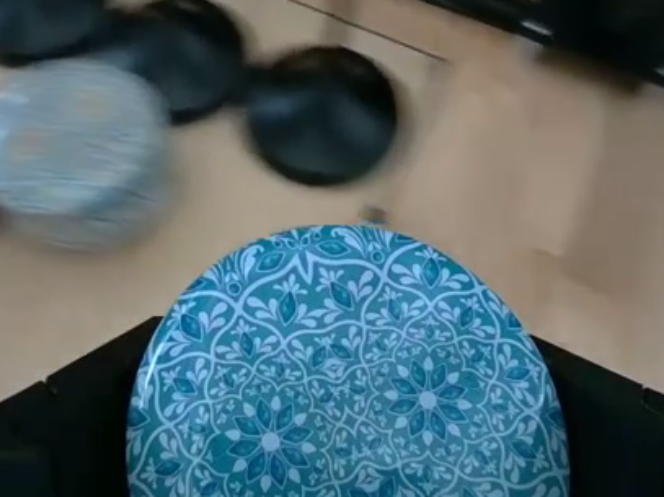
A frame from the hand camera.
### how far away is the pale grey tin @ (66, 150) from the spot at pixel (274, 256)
11.3 cm

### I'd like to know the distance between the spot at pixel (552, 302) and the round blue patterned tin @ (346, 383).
32.6 cm

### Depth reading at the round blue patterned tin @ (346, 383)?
7.4 cm

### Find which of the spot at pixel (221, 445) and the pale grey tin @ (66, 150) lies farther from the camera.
the pale grey tin @ (66, 150)

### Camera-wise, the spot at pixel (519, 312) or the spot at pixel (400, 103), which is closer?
the spot at pixel (400, 103)

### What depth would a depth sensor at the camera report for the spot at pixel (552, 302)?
36.7 cm

